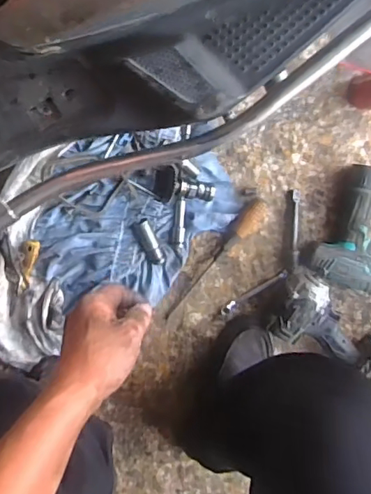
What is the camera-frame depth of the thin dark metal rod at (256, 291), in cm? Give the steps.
Opposite edges: (220, 315), (286, 270)
Physical span across the view ≈ 13.3 cm
Apparent span = √((286 - 220)² + (315 - 270)²) = 80 px
Focal length ≈ 540 px
Depth = focal length · physical span / apparent span = 540 · 13.3 / 80 = 89.8 cm
